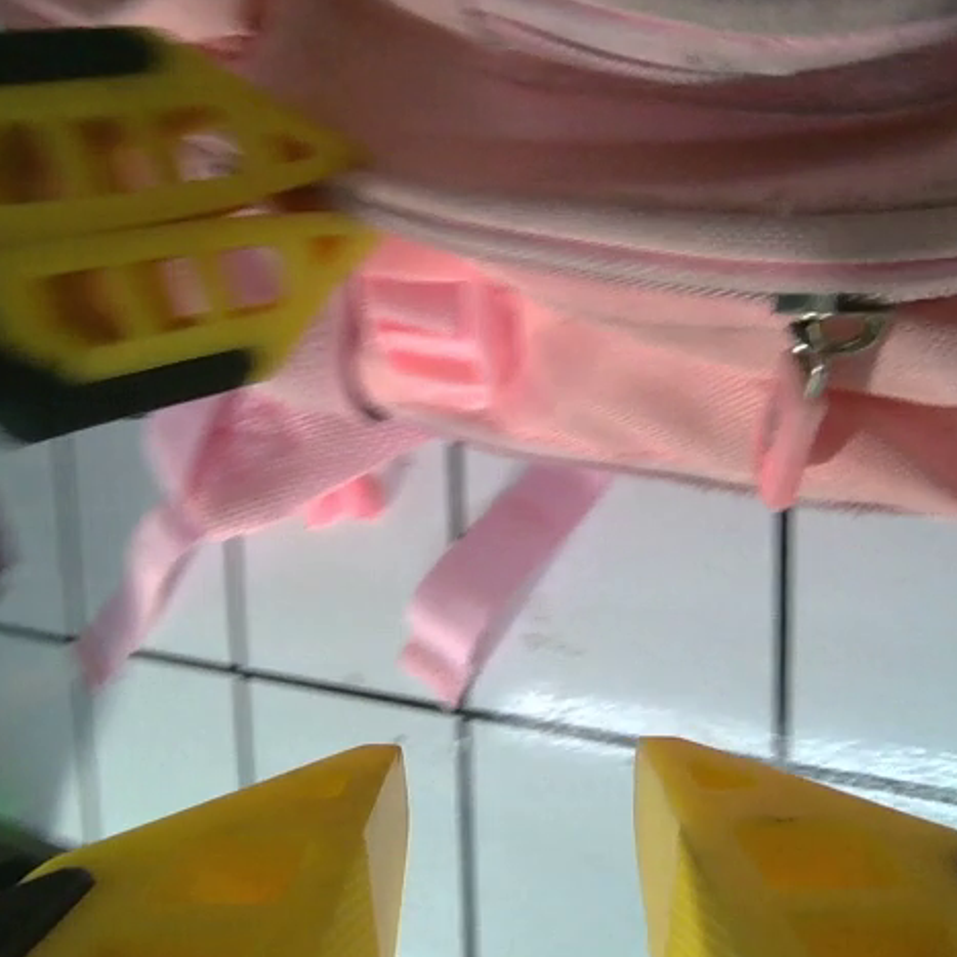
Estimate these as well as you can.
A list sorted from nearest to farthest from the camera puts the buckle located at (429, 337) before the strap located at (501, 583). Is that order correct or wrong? correct
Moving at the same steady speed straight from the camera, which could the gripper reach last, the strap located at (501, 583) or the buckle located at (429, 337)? the strap
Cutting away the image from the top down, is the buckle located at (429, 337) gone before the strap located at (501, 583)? yes
